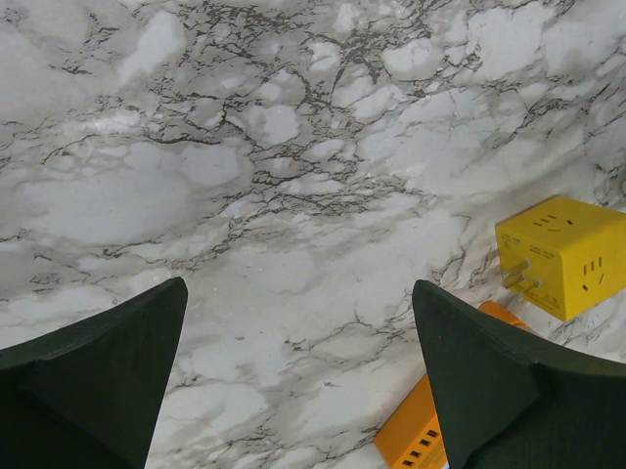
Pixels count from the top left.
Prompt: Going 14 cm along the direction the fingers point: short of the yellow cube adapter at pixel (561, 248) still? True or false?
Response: false

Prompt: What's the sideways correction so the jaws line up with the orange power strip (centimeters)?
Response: right 8.0

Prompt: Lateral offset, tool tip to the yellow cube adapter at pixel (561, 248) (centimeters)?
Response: right 16.2

